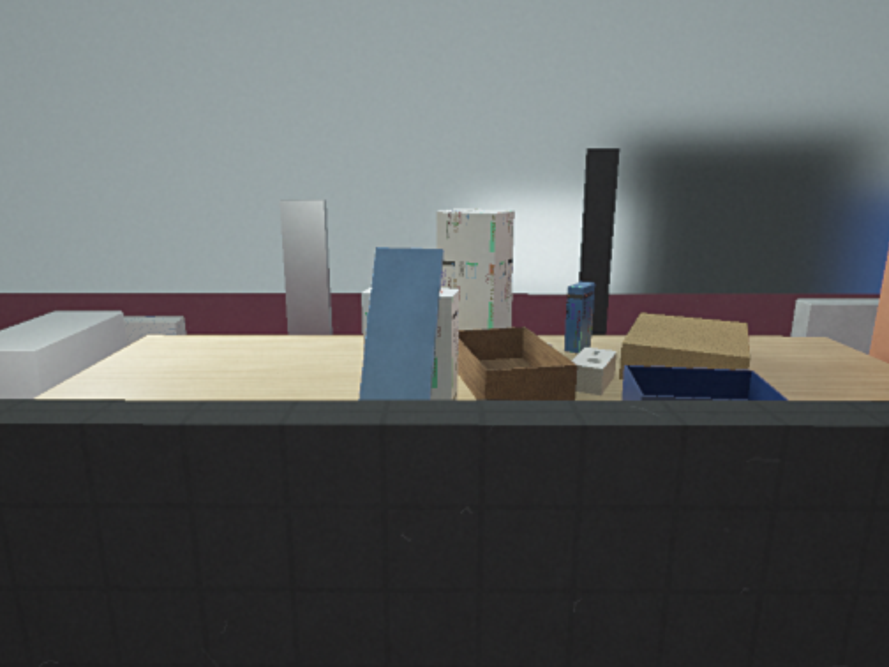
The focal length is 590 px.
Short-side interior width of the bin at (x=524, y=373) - 10.1 cm
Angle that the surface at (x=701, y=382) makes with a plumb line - 0°
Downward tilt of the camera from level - 15°
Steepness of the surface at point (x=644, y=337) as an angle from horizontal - 2°
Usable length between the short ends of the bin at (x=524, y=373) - 16.7 cm
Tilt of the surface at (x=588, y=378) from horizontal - 90°
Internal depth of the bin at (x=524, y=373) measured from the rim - 4.4 cm
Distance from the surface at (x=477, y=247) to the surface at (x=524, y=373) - 22.9 cm
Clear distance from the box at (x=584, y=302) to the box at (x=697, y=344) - 6.1 cm
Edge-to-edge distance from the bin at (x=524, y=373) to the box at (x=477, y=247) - 1.1 cm
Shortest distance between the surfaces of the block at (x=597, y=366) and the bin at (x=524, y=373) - 1.0 cm
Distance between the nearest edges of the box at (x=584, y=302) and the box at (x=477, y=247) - 8.0 cm
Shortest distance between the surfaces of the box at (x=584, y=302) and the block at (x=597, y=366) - 7.9 cm
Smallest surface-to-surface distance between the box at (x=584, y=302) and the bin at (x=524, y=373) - 7.4 cm
